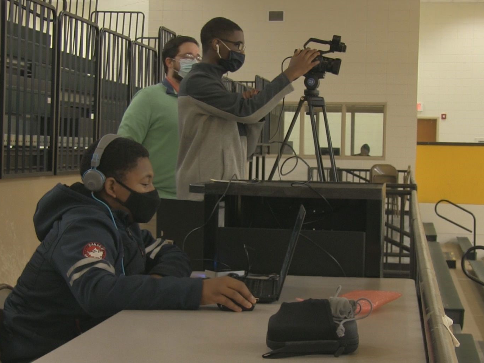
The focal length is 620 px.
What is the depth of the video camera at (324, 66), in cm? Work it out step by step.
Opposite edges: (316, 38), (316, 90)
Real span ≈ 23.0 cm
Apparent span = 90 − 38 = 52 px
Distance = focal length × real span ÷ apparent span = 620 × 23.0 ÷ 52 = 274.2 cm
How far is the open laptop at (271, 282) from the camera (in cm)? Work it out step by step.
Opposite edges: (301, 205), (270, 303)
Real span ≈ 26.7 cm
Apparent span = √((301 − 270)² + (303 − 205)²) = 103 px
Distance = focal length × real span ÷ apparent span = 620 × 26.7 ÷ 103 = 160.7 cm
